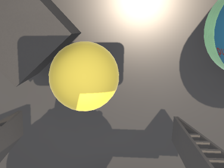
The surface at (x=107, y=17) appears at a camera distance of 13.7 cm.
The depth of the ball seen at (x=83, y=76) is 10.5 cm.
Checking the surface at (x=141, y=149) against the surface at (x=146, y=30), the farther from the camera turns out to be the surface at (x=141, y=149).
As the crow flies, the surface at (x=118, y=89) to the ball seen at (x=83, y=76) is 5.0 cm.
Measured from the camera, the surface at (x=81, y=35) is 14.1 cm away.
